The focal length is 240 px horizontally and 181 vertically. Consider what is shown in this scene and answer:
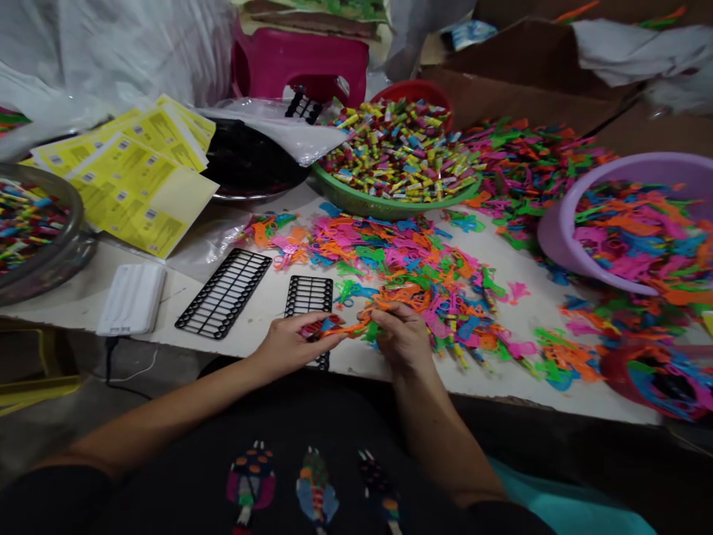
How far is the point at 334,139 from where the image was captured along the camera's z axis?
0.390m

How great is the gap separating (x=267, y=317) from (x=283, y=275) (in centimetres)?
10.8

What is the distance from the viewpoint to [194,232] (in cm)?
39.4

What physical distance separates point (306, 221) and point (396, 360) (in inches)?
15.02

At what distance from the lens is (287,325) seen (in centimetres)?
23.8

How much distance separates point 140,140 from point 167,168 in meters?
0.102

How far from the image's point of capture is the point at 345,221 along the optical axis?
505 millimetres

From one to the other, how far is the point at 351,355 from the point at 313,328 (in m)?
0.191

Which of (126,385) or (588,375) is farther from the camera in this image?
(126,385)

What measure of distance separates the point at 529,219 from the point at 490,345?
43.7 centimetres

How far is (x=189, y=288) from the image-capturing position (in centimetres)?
36.0

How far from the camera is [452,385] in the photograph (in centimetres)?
44.4

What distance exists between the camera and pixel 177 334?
32.4 cm

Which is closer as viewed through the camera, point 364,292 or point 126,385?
point 364,292

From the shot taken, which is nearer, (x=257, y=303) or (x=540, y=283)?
(x=257, y=303)

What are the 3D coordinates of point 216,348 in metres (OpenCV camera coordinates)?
(-0.220, 0.171, 0.336)

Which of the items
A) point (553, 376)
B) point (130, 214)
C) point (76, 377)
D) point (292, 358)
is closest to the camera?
point (292, 358)

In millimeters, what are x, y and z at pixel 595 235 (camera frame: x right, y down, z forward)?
(410, -76, 510)

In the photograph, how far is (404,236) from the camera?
1.706 feet

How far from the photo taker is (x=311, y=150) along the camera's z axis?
0.365 metres

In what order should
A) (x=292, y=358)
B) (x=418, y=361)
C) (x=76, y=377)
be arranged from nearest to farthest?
1. (x=292, y=358)
2. (x=418, y=361)
3. (x=76, y=377)

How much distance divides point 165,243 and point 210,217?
0.426 ft

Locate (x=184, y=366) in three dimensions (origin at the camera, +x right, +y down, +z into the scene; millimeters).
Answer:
(-593, 458, 713)
